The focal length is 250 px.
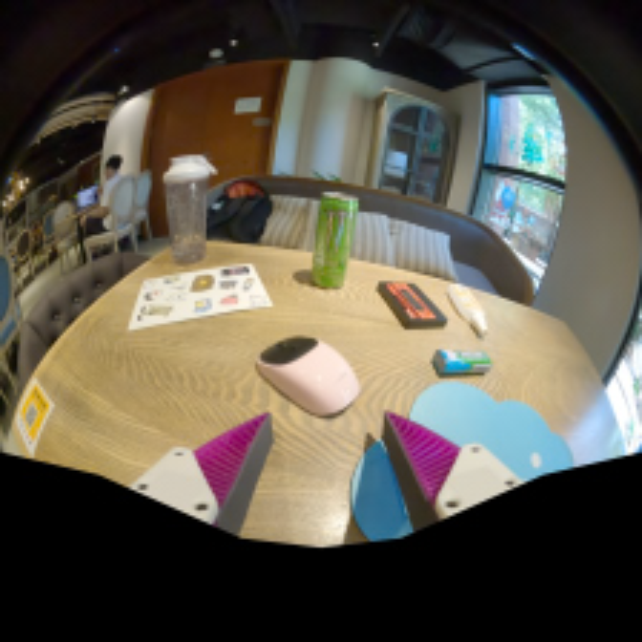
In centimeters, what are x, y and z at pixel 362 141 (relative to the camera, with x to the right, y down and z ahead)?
(44.3, -192.3, 216.8)

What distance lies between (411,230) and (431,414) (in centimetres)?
118.1

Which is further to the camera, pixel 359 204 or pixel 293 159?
pixel 293 159

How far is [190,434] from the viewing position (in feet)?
0.581

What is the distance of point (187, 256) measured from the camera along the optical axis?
16.80 inches

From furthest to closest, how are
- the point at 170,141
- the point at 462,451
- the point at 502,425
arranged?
the point at 170,141
the point at 502,425
the point at 462,451

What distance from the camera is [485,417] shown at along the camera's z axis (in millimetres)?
219

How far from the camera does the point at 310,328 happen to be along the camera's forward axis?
1.052 ft

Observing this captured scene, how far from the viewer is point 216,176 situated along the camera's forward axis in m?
2.416

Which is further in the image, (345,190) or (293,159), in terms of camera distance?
(293,159)

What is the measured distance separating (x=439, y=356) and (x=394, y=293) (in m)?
0.149

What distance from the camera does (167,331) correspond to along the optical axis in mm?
277

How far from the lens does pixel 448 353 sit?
0.276 m

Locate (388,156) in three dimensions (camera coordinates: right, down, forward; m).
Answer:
(0.641, -1.573, 1.961)

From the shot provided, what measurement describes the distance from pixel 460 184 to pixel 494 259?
1.318 m

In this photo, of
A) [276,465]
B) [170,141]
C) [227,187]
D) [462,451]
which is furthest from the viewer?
[170,141]

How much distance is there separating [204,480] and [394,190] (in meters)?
2.614

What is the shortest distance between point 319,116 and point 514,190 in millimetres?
2059

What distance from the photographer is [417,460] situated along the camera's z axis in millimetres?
93

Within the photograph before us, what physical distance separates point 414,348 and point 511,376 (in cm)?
16.7

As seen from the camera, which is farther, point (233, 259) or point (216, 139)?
point (216, 139)

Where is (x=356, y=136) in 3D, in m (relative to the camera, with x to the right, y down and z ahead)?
(0.379, -1.977, 2.130)

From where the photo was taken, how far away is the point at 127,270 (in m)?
0.583
